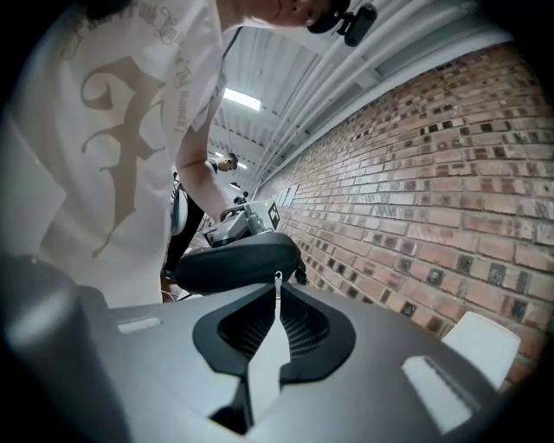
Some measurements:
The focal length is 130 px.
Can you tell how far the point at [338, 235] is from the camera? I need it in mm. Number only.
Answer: 666
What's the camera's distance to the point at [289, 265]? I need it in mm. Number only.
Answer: 115
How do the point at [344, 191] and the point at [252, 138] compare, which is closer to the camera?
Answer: point at [344, 191]
